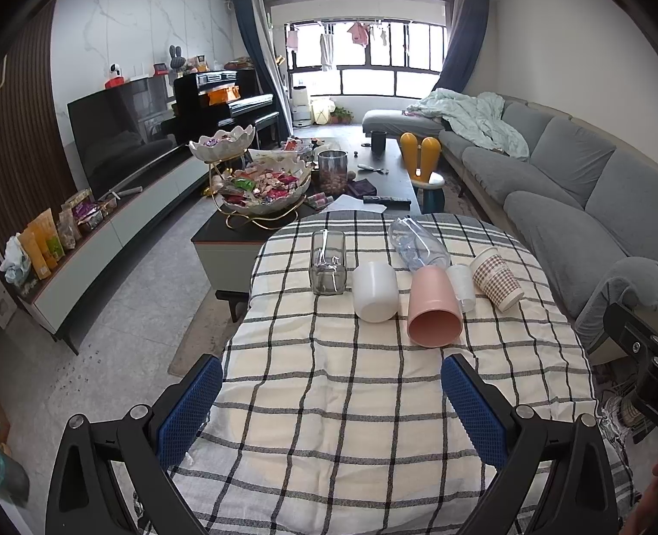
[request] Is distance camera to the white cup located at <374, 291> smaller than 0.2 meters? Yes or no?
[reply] no
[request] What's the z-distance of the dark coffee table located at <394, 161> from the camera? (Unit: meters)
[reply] about 1.22 meters
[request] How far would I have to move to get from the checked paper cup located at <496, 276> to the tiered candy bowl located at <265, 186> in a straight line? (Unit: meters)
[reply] about 0.65 meters
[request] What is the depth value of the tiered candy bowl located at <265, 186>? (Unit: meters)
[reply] about 0.75 meters
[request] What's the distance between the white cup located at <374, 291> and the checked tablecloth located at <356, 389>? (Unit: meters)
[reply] about 0.13 meters
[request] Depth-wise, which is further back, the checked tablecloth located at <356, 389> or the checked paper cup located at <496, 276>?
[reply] the checked paper cup
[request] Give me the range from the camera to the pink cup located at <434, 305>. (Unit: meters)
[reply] about 0.30 meters
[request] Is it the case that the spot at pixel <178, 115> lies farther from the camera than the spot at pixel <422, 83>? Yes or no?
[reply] no
